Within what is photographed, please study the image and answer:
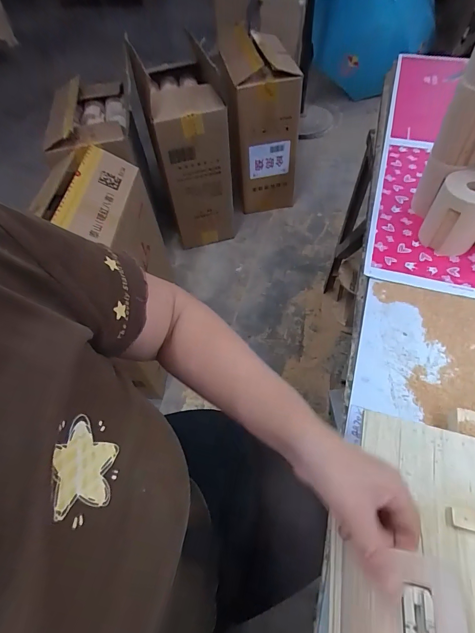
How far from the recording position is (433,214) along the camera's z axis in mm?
521

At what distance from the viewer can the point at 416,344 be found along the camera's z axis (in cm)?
44.4

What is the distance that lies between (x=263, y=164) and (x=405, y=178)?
3.106 feet

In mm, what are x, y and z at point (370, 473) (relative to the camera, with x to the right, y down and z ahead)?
(99, 117, 247)

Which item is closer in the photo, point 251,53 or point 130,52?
point 130,52

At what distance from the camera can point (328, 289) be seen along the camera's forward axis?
1335 millimetres

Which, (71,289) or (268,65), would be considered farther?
(268,65)

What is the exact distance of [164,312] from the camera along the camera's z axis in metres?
0.31

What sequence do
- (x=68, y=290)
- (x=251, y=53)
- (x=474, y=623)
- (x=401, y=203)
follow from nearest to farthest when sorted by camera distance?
(x=68, y=290)
(x=474, y=623)
(x=401, y=203)
(x=251, y=53)

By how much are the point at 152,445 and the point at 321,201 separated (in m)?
1.62

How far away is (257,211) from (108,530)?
64.73 inches

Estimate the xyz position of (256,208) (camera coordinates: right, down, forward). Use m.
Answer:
(0.097, -0.543, 1.673)

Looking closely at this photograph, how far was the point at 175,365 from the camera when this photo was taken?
32.0 cm

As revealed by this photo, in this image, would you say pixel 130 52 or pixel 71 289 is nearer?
pixel 71 289

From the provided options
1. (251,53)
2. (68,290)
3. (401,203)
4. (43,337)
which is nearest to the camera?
(43,337)

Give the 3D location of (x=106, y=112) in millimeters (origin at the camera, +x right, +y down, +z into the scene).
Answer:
(-499, -781, 1269)

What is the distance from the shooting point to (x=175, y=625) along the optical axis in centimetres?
26.4

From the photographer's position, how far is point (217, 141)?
1.20 metres

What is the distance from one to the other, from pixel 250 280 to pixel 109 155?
2.375 feet

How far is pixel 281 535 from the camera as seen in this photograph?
1.399 feet

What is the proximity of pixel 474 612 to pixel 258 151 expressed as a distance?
4.943 ft

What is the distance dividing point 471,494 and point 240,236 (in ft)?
4.71

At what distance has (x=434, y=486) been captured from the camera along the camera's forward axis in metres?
0.32
